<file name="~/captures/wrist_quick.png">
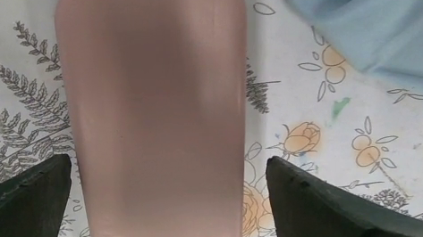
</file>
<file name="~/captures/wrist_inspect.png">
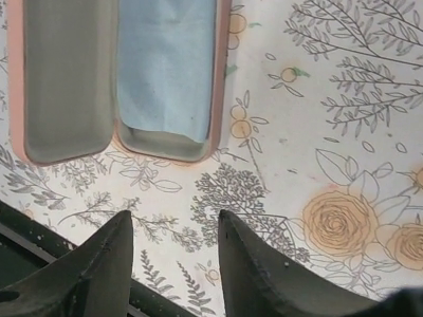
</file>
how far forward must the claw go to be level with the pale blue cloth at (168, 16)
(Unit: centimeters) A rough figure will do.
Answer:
15 centimetres
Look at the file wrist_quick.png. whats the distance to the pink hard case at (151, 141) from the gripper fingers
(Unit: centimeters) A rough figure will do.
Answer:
2 centimetres
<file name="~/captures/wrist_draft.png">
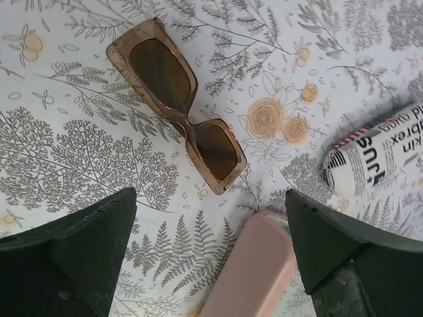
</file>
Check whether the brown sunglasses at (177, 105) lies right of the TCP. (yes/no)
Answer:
no
